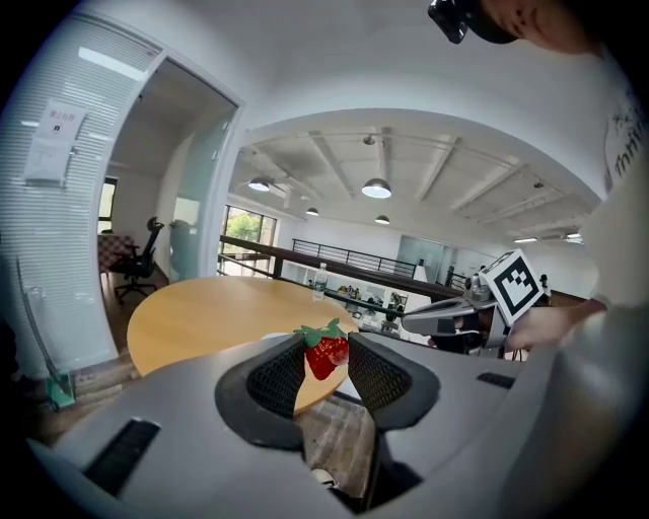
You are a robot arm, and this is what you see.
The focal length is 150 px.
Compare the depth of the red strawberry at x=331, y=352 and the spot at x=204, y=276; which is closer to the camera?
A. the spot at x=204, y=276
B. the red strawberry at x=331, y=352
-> B. the red strawberry at x=331, y=352
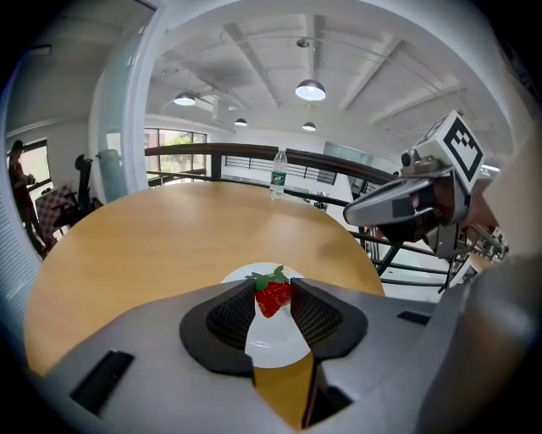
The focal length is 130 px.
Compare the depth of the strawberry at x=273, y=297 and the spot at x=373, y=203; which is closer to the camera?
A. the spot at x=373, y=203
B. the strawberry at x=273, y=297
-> B. the strawberry at x=273, y=297
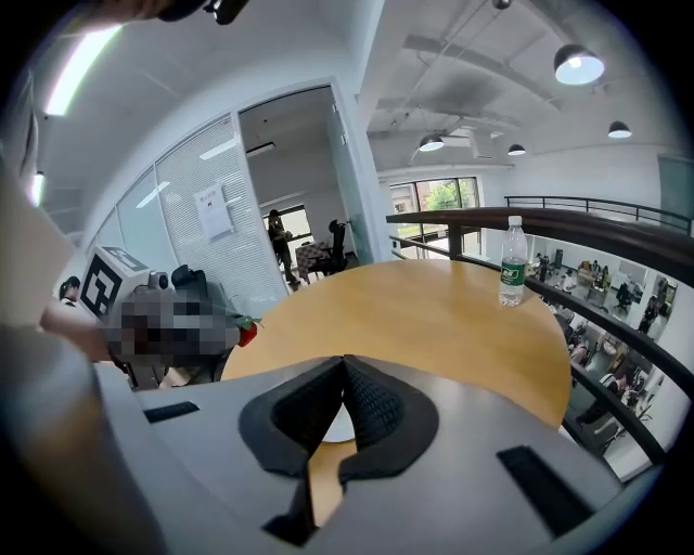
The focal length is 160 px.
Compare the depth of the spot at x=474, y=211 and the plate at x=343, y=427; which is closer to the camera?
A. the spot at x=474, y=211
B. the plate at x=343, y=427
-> B. the plate at x=343, y=427
